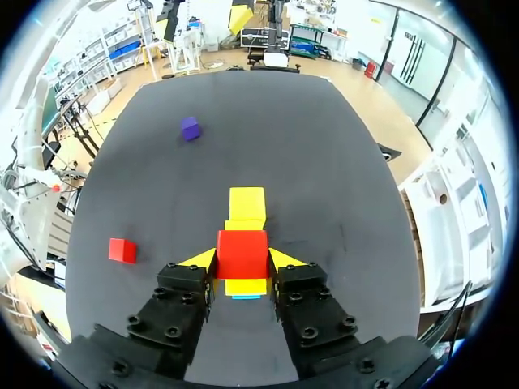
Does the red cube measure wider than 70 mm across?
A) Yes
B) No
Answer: B
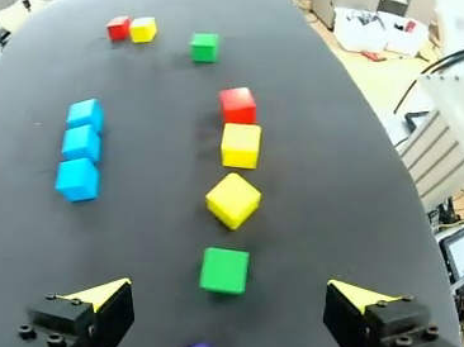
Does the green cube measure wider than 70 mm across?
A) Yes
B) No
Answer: B
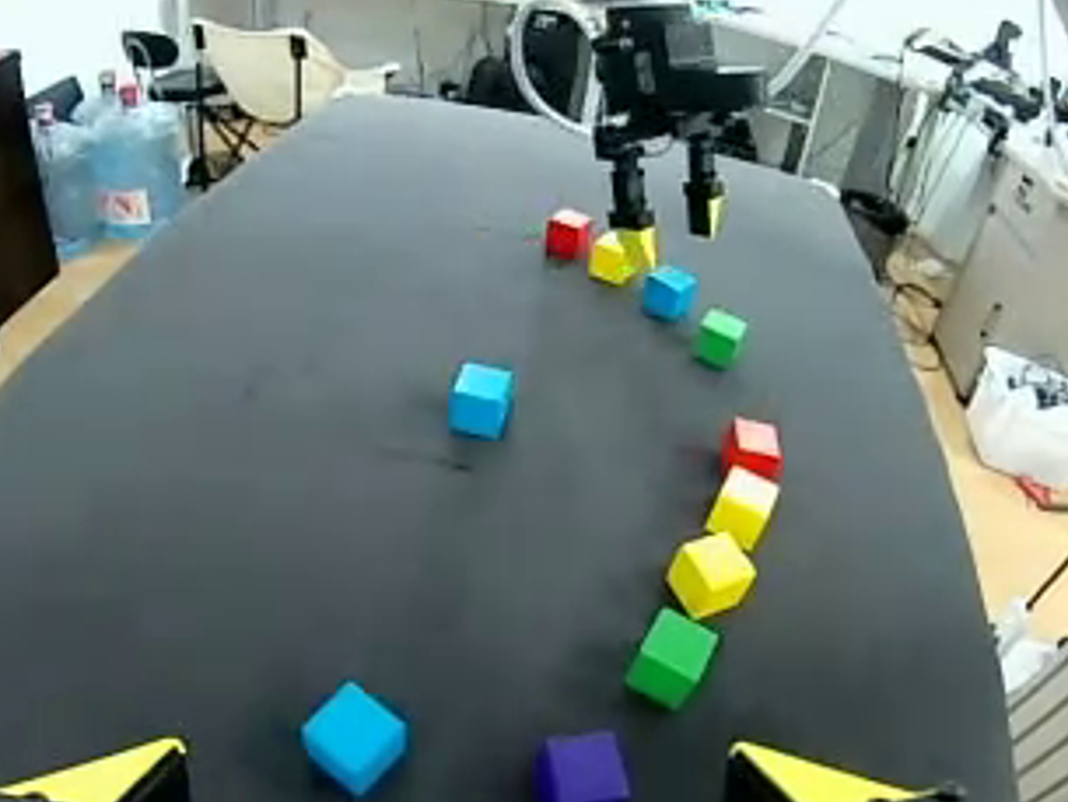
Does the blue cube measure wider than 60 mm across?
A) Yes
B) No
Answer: B
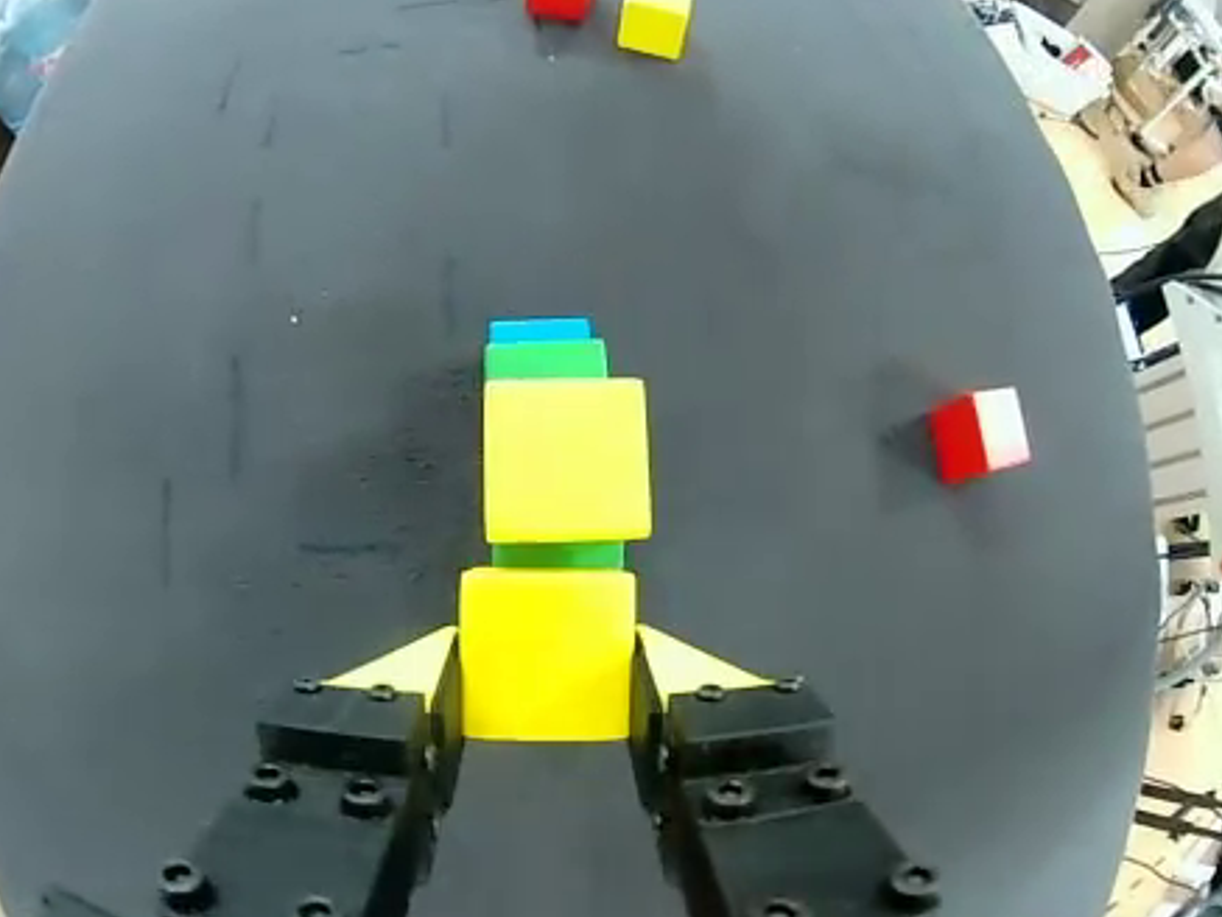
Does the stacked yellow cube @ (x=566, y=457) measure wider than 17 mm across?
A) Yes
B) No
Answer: A
